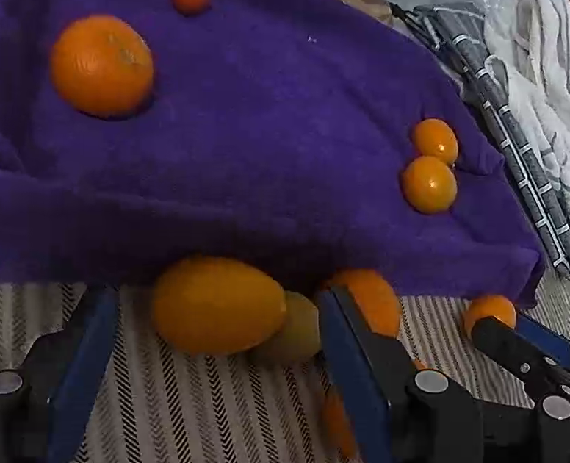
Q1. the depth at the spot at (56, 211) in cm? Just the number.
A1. 10.3

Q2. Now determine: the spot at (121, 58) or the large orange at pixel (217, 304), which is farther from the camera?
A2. spot at (121, 58)

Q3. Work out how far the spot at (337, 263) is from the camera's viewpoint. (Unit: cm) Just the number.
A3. 16.7

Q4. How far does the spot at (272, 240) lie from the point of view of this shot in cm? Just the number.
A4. 14.4

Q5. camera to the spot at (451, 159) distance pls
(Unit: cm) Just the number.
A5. 29.2

